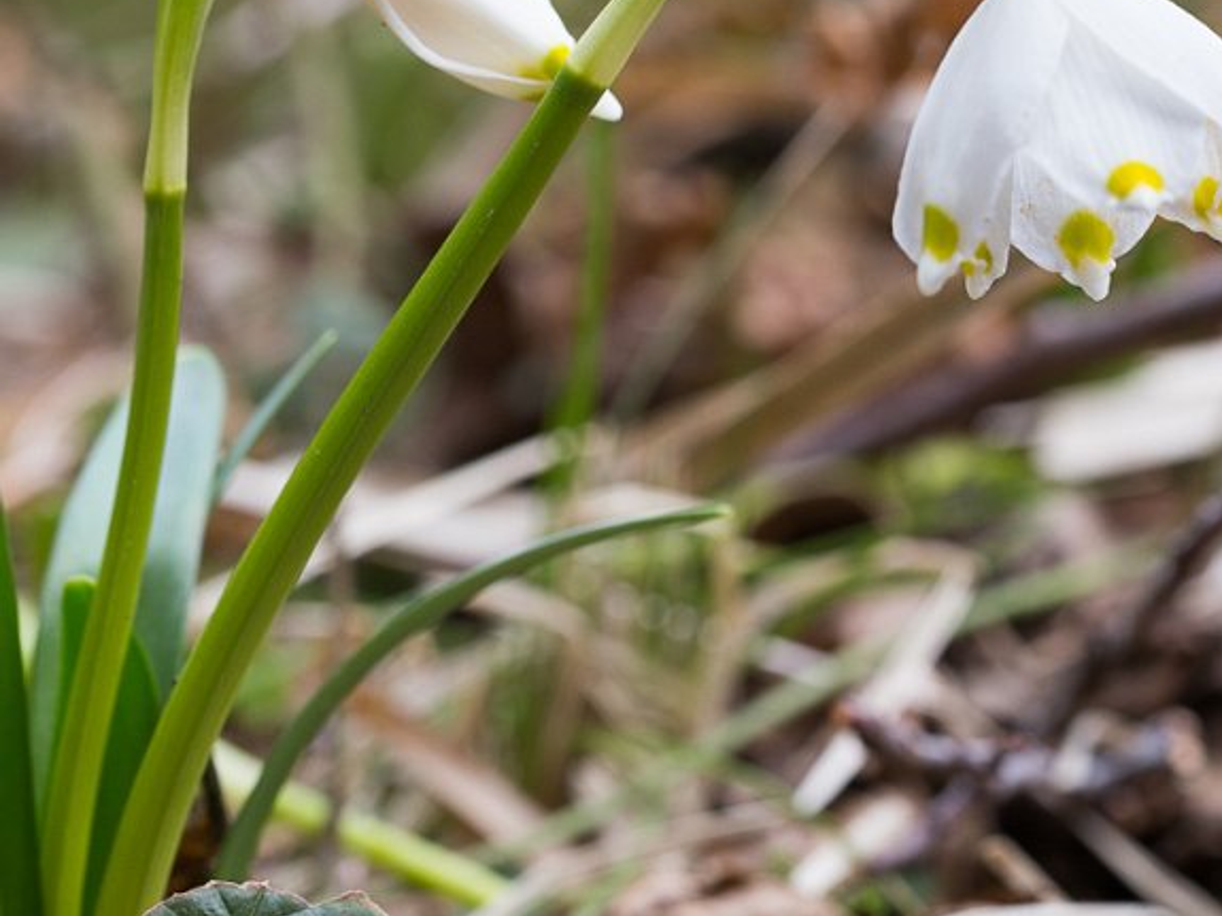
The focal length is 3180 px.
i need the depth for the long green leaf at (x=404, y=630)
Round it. 8 inches
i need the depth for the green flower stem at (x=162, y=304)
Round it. 8 inches
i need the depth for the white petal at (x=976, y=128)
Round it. 8 inches
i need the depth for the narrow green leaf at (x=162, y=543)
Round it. 9 inches
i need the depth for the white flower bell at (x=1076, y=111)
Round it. 8 inches
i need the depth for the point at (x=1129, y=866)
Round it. 12 inches
